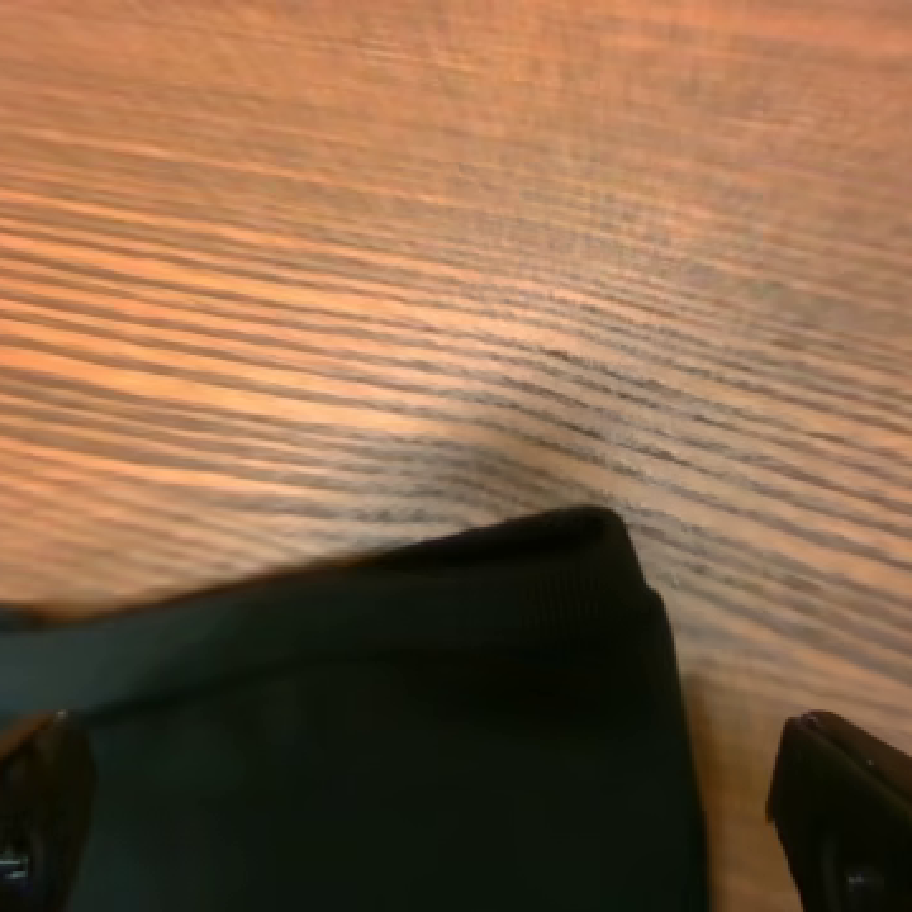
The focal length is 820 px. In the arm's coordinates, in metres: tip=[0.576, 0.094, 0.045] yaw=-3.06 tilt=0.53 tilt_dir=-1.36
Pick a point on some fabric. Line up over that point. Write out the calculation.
Fabric: pixel (383, 725)
Where the gripper would land: (451, 683)
Offset right in the picture ≈ -0.012 m
Offset up in the picture ≈ -0.008 m
Picture right, in the arm's axes = (cos(yaw), sin(yaw)) = (cos(-3.06), sin(-3.06)) = (-0.997, -0.082)
Picture up, in the arm's axes = (-sin(yaw), cos(yaw)) = (0.082, -0.997)
Move = offset right × picture right + offset up × picture up = -0.012 × (-0.997, -0.082) + (-0.008) × (0.082, -0.997) = (0.011, 0.009) m
New position = tip + move = (0.576, 0.094) + (0.011, 0.009) = (0.587, 0.103) m
Distance to move = √(0.011² + 0.009²) = 0.014 m
Lined up before moving (within 0.02 m)? 0.014 < 0.02, so yes
